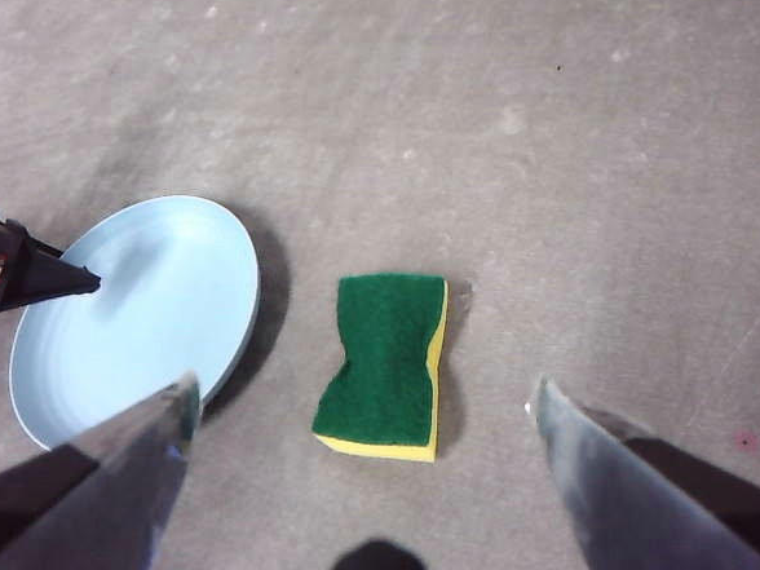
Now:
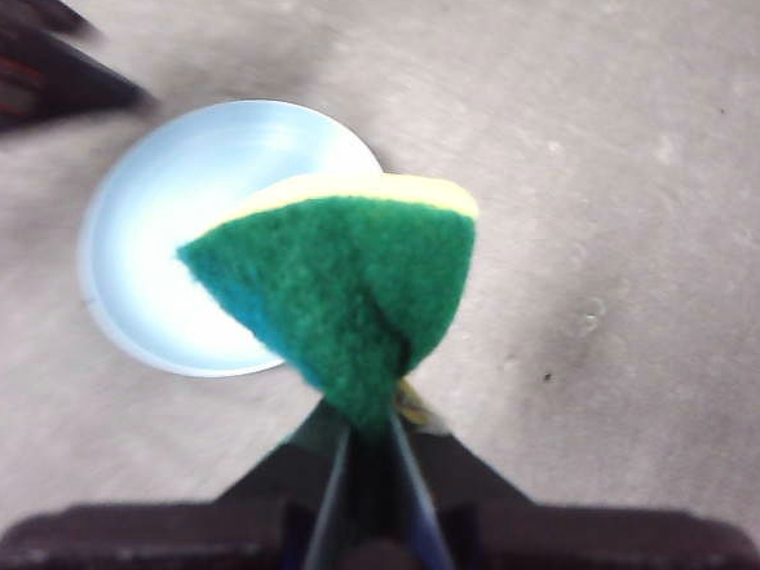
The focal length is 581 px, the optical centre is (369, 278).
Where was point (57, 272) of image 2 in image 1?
[3, 402]
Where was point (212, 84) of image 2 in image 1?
[115, 202]
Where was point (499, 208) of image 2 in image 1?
[366, 224]
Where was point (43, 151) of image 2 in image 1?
out of view
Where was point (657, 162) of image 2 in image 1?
[503, 135]
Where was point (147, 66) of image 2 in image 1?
[64, 206]
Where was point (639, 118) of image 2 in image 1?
[480, 101]
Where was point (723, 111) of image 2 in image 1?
[558, 67]
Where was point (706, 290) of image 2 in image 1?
[571, 236]
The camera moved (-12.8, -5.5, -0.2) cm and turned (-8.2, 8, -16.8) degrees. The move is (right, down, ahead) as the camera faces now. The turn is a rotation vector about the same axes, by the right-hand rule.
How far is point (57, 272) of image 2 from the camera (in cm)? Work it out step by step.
Same point in image 1: (3, 402)
Lens distortion: small
Without the rotation = (3, 402) rotated by (8.2, -8, 16.8) degrees = (-129, 193)
Parallax in x = -129 − 57 = -186 px
Pixels from centre = -129 − 369 = -498 px
Depth = (focal length × move right − pixels from centre × move ahead) / parallax = (581 × (-12.8) − (-498) × (-0.2)) / (-186) = (-7436.8 − 99.6) / (-186) = -7536.4 / (-186) = 40.5 cm
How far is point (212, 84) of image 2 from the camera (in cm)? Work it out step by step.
Same point in image 1: (115, 202)
Lens distortion: small
Without the rotation = (115, 202) rotated by (8.2, -8, 16.8) degrees = (50, 15)
Parallax in x = 50 − 212 = -162 px
Pixels from centre = 50 − 369 = -319 px
Depth = (focal length × move right − pixels from centre × move ahead) / parallax = (581 × (-12.8) − (-319) × (-0.2)) / (-162) = (-7436.8 − 63.8) / (-162) = -7500.6 / (-162) = 46.3 cm
